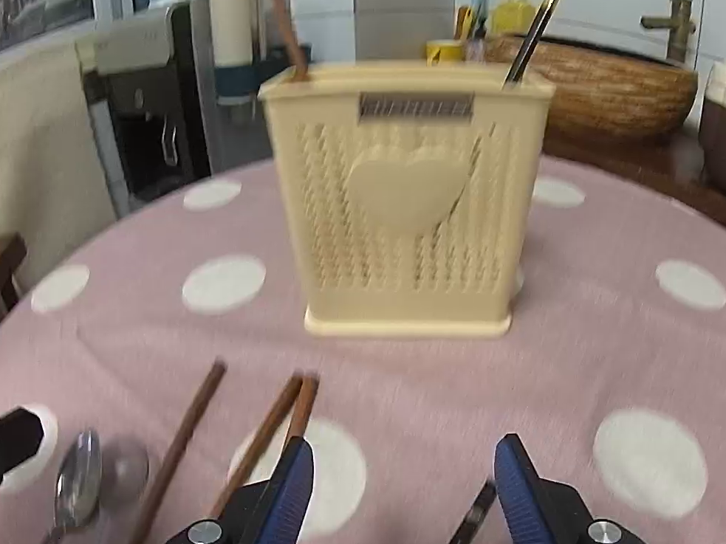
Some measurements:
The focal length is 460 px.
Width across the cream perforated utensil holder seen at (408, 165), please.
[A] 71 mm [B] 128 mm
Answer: [B]
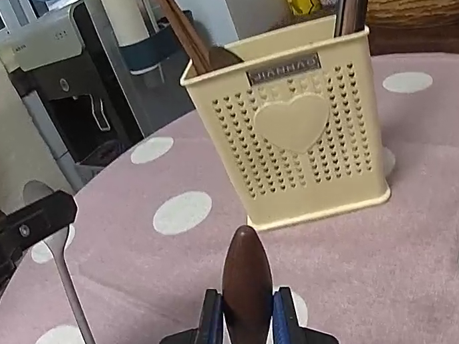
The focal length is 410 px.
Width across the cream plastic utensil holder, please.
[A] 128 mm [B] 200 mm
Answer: [A]
